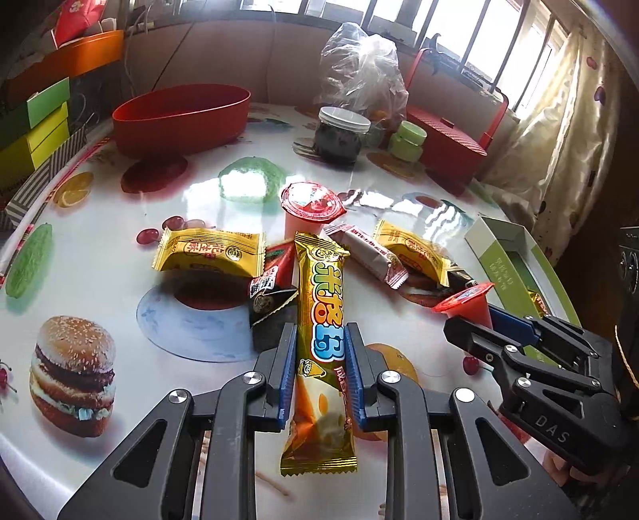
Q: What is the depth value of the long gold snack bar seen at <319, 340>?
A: 10.8 centimetres
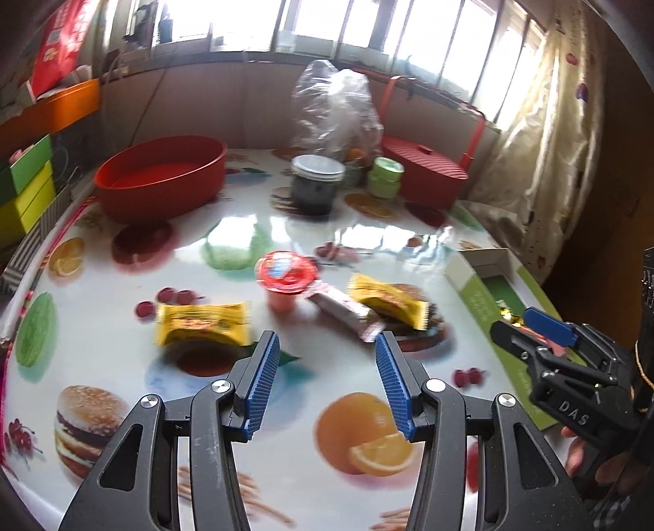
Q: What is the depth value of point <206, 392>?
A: 7.1 centimetres
